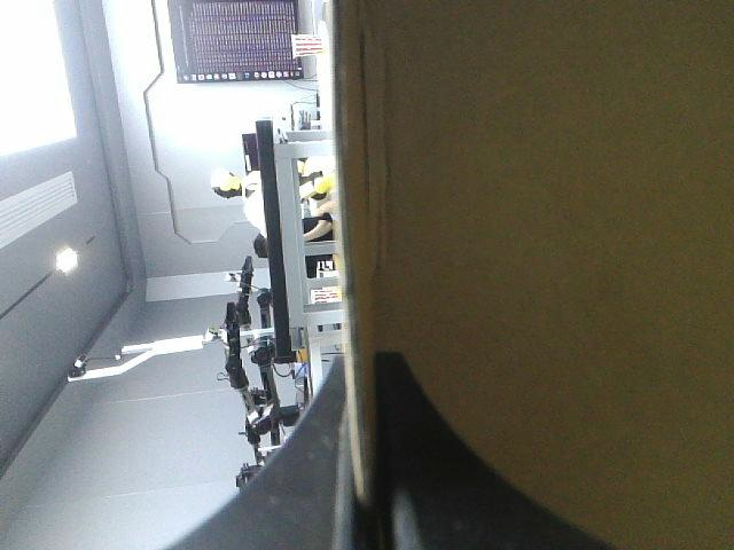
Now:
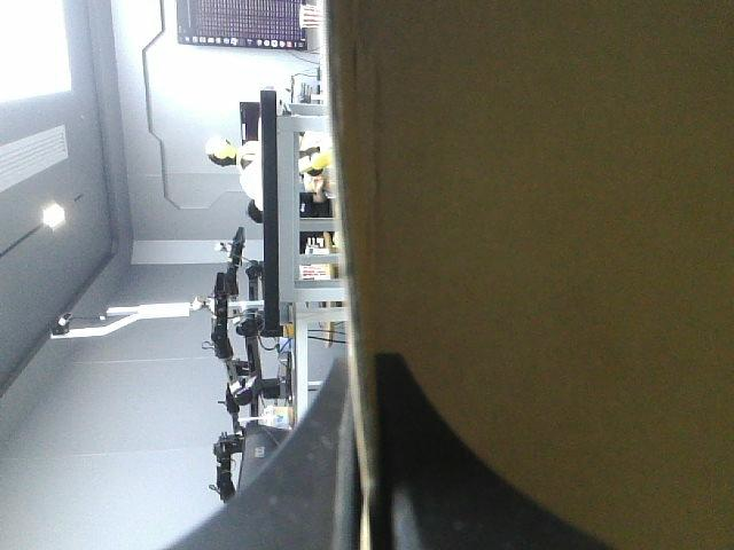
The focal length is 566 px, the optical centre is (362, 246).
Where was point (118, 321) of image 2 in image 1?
[134, 359]
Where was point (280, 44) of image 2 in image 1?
[277, 74]
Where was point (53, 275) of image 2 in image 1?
[68, 319]
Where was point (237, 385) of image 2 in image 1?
[255, 414]
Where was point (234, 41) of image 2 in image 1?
[232, 76]
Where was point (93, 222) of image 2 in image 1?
[105, 264]
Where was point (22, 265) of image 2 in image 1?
[37, 311]
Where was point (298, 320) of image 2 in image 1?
[311, 344]
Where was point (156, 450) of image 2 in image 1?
[180, 488]
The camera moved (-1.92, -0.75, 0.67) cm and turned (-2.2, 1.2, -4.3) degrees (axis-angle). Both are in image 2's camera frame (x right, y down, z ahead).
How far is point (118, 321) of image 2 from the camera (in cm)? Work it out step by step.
Match in image 1: (134, 359)
Lens distortion: small
Corrected for the turn = (134, 359) rotated by (2.2, -1.2, 4.3) degrees = (115, 320)
Shift in x = 115 - 118 = -3 px, too small to triangulate
Depth by eye ~ 218.6 cm
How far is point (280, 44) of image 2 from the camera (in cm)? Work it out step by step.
Match in image 1: (277, 74)
Lens distortion: small
Corrected for the turn = (277, 74) rotated by (2.2, -1.2, 4.3) degrees = (278, 43)
Shift in x = 278 - 280 = -2 px, too small to triangulate
Depth by eye ~ 487.3 cm
